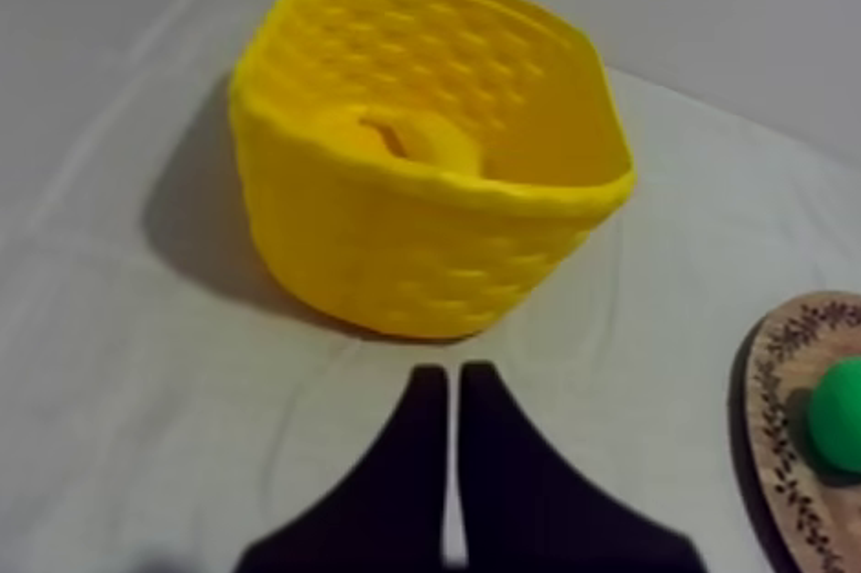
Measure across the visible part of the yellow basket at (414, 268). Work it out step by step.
Actual size ≈ 18.1 cm
Opposite edges: (232, 79), (597, 225)
Apparent size = √((597 - 232)² + (225 - 79)²) = 393 px
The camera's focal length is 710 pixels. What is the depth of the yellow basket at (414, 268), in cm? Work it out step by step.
Depth = focal length · actual size / apparent size = 710 · 18.1 / 393 = 32.7 cm
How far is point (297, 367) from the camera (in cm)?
34.6
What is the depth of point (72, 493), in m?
0.26
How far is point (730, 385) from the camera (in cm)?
41.5
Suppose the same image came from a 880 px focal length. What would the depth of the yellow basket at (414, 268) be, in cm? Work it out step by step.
Depth = focal length · actual size / apparent size = 880 · 18.1 / 393 = 40.5 cm
